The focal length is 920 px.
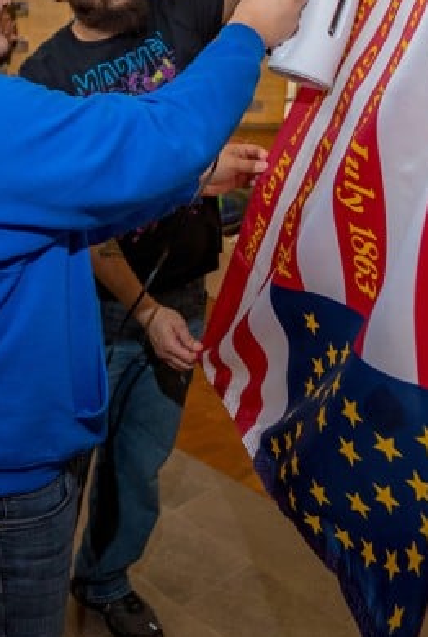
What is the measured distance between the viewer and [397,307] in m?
1.04

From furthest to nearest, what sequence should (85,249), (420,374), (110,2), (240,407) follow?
(110,2) → (240,407) → (85,249) → (420,374)

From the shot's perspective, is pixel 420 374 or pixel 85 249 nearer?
pixel 420 374

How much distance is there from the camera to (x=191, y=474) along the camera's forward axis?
3271mm

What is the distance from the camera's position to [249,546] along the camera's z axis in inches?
112

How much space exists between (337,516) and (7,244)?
530 mm

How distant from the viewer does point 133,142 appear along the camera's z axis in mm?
1031

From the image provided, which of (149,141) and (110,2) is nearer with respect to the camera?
(149,141)

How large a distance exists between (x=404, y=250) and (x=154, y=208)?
344mm

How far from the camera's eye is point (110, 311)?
2084 mm

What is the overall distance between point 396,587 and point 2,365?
544 mm

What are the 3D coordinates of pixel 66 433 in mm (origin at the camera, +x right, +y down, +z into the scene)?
(-198, 155, 1220)

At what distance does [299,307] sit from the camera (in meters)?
1.33

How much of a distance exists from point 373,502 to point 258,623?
1517 mm

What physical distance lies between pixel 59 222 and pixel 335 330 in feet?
1.30

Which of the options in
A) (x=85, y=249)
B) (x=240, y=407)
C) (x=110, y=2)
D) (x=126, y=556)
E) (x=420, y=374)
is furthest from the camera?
(x=126, y=556)

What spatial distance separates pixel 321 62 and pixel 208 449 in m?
2.37

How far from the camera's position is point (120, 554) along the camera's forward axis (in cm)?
233

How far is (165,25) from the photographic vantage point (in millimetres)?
1922

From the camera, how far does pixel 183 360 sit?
1.81 meters

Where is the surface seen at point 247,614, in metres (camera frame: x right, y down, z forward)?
(0.09, 0.82, 2.51)

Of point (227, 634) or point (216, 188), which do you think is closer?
point (216, 188)

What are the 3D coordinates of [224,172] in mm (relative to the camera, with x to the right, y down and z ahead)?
(17, -254, 1632)
